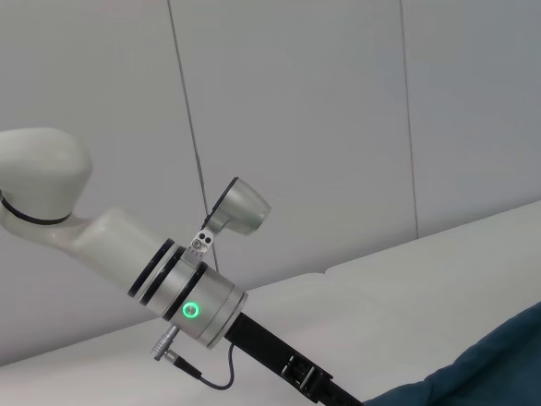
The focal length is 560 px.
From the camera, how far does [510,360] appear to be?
58.4 cm

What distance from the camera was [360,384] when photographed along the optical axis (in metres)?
0.595

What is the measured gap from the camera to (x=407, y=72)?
0.967 meters

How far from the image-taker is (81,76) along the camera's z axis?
776 millimetres

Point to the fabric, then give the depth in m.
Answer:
(500, 366), 0.575 m

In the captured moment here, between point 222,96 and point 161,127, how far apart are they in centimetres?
10.4

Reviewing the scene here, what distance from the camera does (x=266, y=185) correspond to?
2.974ft

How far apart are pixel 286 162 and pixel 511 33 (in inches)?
19.66

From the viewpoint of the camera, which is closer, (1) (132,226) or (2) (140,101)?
(1) (132,226)

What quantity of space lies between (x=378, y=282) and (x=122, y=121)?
44.8 cm

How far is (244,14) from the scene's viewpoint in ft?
2.768

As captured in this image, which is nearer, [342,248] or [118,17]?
[118,17]

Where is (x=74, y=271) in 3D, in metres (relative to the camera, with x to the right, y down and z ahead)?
(-0.282, 0.099, 0.815)

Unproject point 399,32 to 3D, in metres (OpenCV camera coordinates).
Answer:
(0.217, -0.287, 0.946)

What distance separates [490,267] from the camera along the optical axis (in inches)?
33.33

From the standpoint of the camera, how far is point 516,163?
1.100 meters

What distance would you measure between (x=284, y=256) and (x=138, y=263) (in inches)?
19.57

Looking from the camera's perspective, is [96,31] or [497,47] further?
[497,47]
